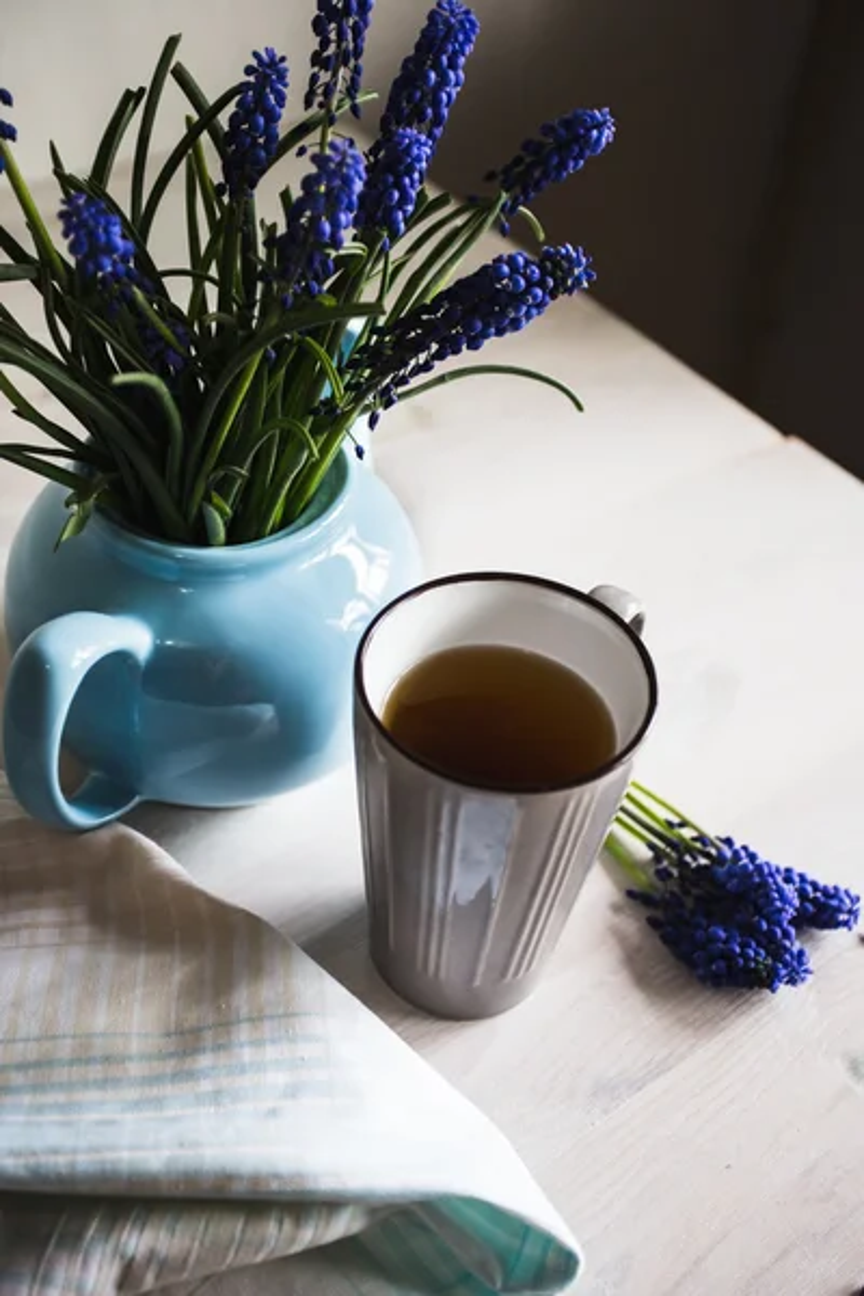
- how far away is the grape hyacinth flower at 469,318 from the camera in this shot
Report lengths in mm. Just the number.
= 552
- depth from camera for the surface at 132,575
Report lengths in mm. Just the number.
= 621
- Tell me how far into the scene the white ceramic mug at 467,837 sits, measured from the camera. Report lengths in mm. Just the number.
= 569
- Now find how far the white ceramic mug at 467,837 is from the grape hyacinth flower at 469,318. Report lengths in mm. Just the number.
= 139
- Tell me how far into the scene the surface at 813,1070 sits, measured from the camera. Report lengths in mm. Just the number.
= 641
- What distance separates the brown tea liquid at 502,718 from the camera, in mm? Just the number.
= 615
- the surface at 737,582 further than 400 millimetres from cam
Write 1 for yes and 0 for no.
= 1
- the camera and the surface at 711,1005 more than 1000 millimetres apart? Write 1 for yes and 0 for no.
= 0
